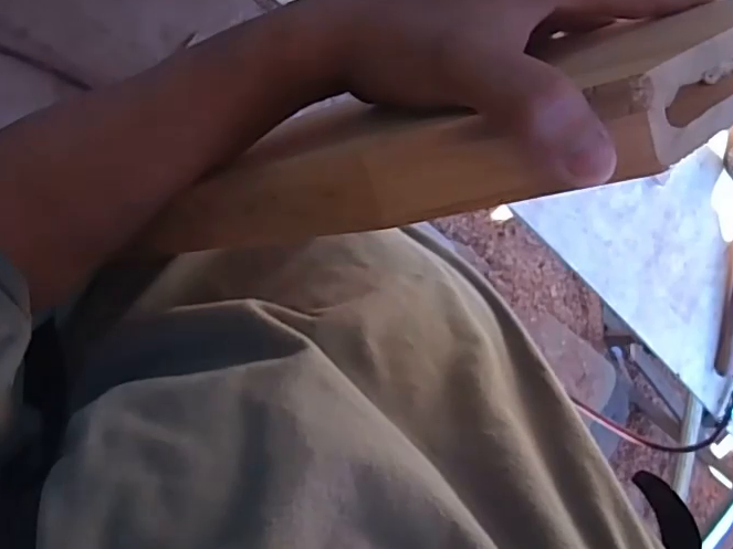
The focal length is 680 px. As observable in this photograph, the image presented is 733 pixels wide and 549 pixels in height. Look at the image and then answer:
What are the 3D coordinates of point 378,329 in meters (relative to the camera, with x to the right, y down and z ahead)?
(0.006, 0.025, 0.317)

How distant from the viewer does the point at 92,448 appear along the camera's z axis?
198 mm

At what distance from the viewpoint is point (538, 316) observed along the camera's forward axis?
71.47 inches

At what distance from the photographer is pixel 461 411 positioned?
299 millimetres

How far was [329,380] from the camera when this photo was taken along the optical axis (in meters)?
0.255

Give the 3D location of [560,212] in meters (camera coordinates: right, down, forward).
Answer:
(0.201, -0.065, 0.684)

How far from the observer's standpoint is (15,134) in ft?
0.843

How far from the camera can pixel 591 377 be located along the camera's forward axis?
1944 mm

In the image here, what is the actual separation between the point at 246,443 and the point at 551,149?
13.2cm

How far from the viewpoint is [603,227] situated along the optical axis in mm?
704

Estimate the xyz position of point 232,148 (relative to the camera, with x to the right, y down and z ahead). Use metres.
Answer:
(-0.057, -0.054, 0.282)

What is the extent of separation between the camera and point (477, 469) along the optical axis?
267 millimetres

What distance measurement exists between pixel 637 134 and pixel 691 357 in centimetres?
73.6

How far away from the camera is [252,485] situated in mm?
199
